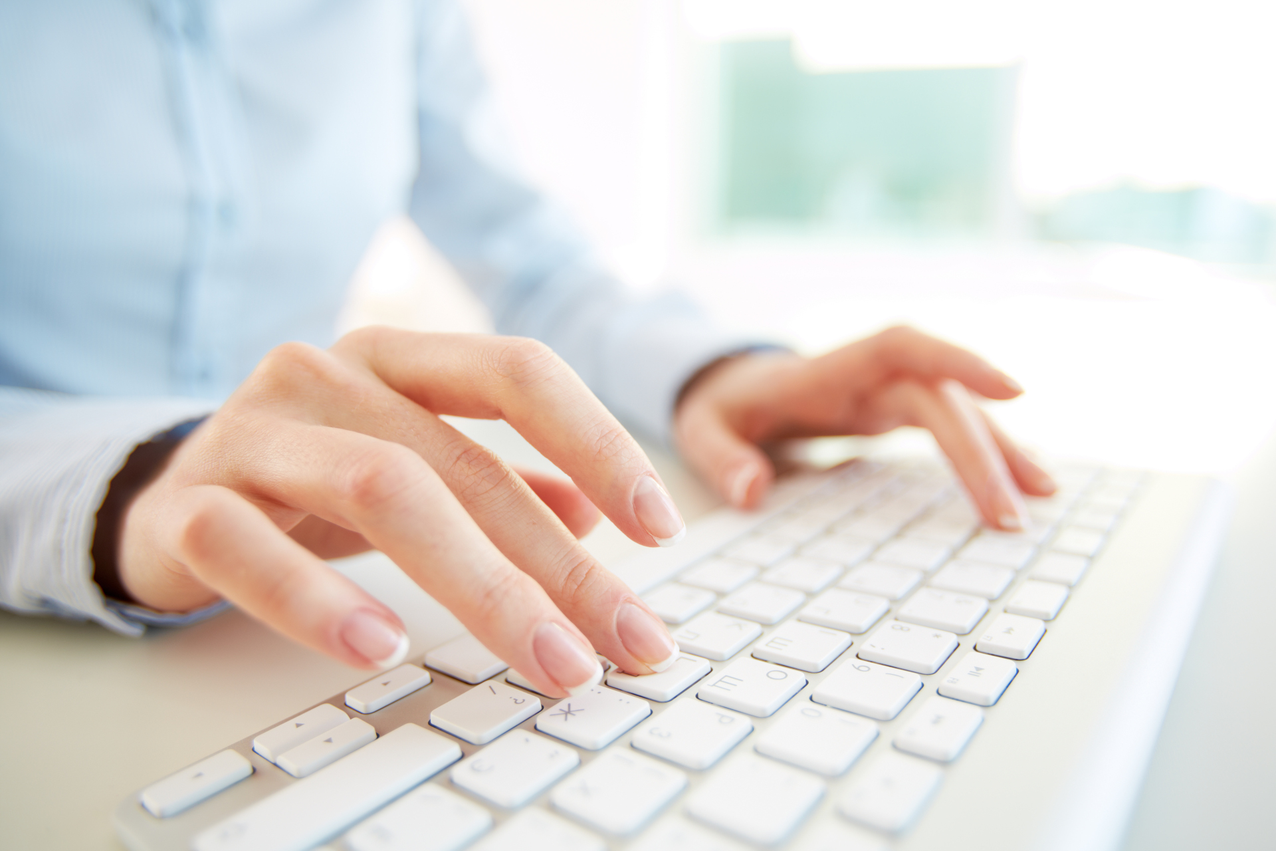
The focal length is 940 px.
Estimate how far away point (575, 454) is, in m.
0.17
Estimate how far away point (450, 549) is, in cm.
14.8
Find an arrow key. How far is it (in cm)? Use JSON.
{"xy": [327, 748], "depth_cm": 13.4}
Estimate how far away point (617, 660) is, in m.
0.15
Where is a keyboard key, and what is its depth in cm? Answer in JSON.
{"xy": [618, 791], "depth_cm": 12.2}
